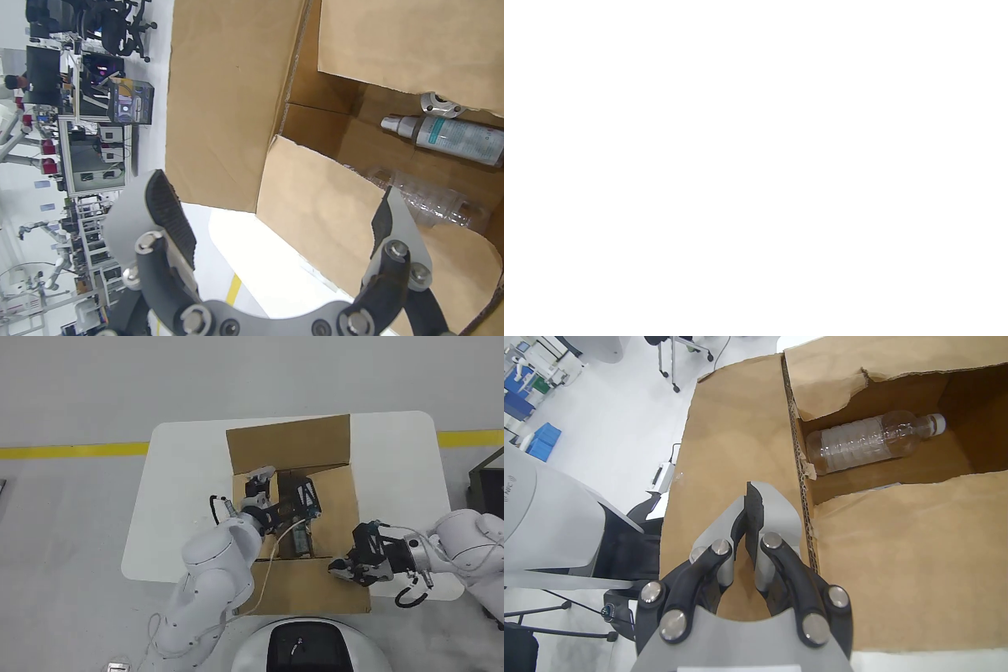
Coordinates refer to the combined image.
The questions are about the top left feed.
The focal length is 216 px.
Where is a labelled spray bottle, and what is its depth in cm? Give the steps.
Position in the image: (452, 140)
Edge pixels: (442, 152), (450, 119)
Apparent size = √((450 - 442)² + (152 - 119)²) = 34 px
Real size ≈ 3.8 cm
Distance from the camera = focal length × real size / apparent size = 216 × 3.8 / 34 = 24.1 cm
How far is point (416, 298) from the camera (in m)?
0.076
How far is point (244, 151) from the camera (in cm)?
27.1
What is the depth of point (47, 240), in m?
3.981
